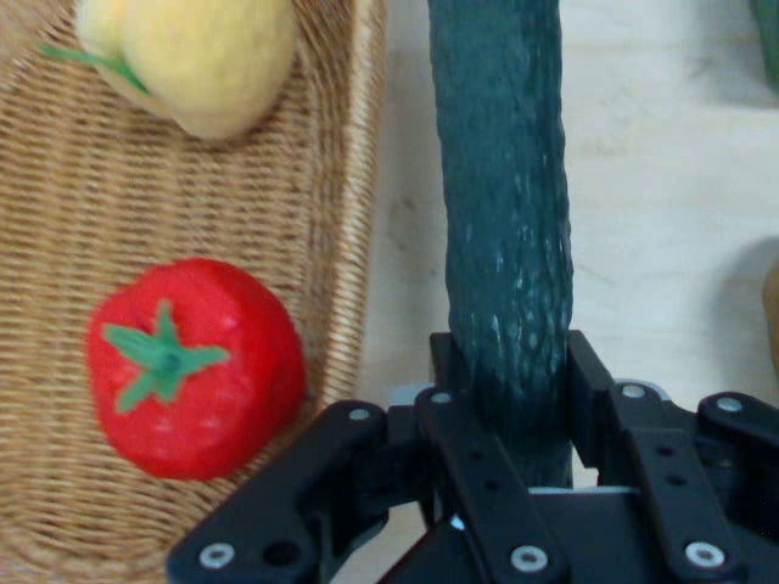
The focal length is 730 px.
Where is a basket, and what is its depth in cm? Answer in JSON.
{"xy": [97, 183], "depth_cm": 34.3}
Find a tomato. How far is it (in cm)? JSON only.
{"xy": [196, 365], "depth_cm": 25.3}
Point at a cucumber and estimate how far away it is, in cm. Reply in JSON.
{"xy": [506, 220], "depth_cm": 17.6}
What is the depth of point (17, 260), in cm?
34.1
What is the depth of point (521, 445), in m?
0.18
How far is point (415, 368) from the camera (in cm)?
30.9
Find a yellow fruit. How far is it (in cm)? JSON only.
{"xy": [201, 55], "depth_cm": 26.7}
